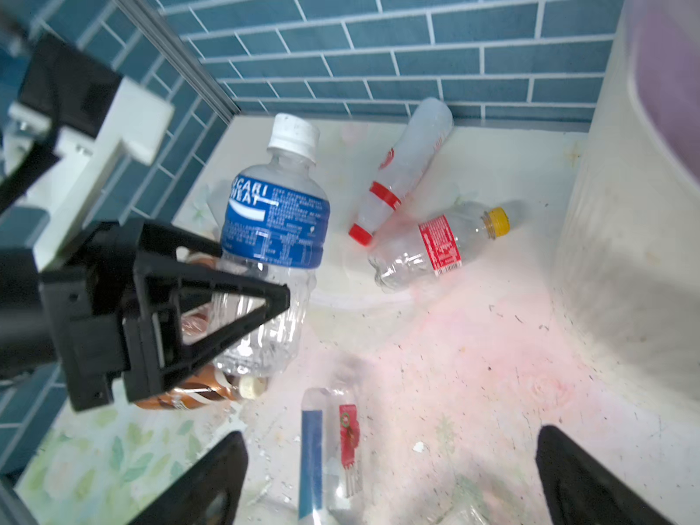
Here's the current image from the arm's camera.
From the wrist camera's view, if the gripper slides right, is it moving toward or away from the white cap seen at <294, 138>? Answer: away from
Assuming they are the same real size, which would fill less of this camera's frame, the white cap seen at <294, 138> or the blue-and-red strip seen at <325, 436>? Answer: the blue-and-red strip
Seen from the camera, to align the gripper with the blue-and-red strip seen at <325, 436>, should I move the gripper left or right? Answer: left
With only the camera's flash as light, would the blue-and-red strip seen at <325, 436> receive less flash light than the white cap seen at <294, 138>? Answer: yes
